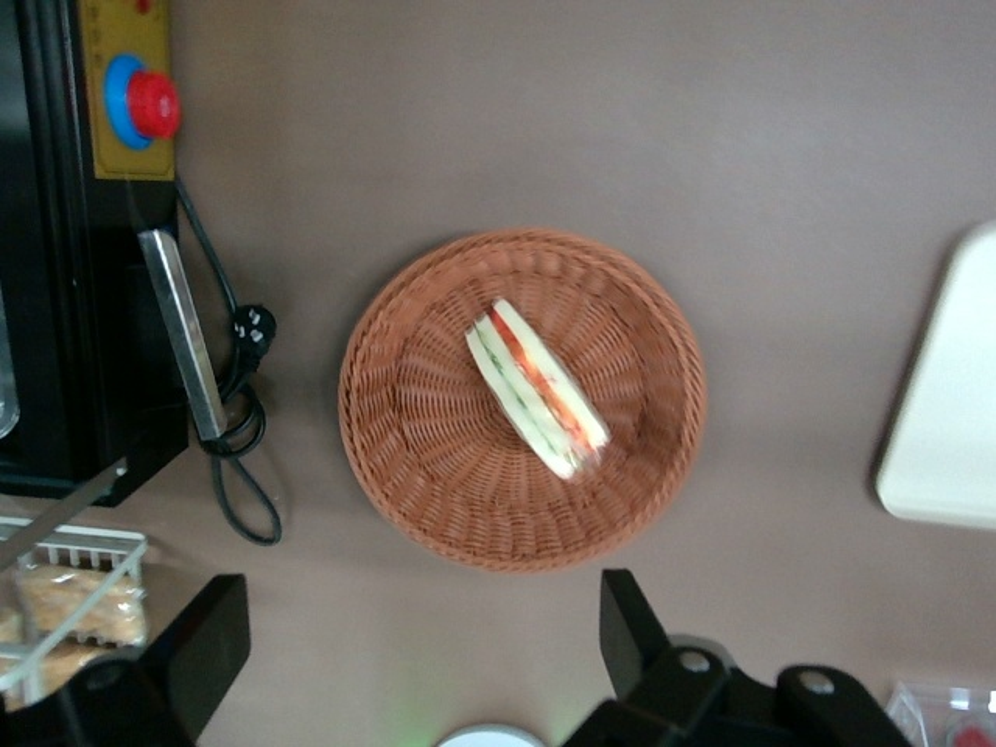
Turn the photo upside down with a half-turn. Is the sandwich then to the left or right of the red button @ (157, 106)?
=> left
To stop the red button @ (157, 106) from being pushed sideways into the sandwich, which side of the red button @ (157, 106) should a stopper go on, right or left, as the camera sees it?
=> right
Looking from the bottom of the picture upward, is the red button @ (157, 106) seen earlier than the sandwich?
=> no
